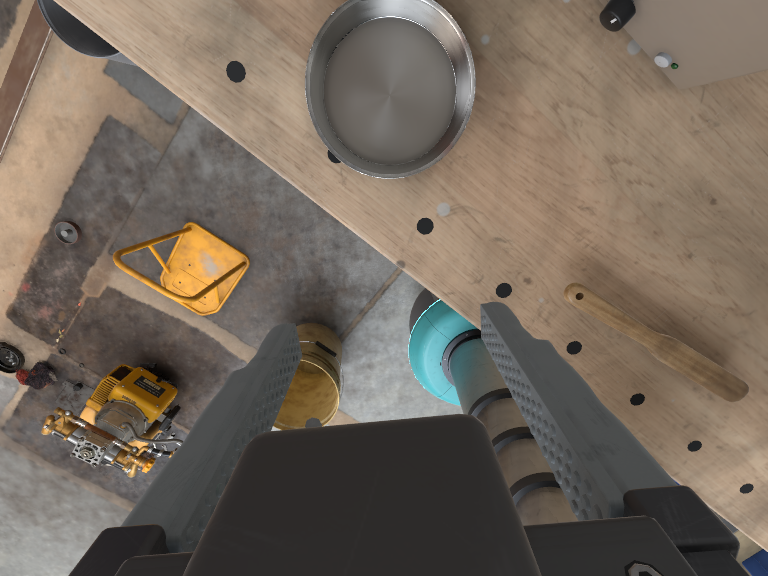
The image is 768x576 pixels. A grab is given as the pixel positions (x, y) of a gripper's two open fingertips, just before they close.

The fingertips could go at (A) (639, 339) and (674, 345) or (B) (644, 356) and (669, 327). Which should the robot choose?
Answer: B

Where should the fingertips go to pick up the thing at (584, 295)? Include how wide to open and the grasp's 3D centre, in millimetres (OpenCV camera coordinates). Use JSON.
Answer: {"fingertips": [[630, 351], [660, 318]], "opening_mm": 50, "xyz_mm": [309, 56, 444]}

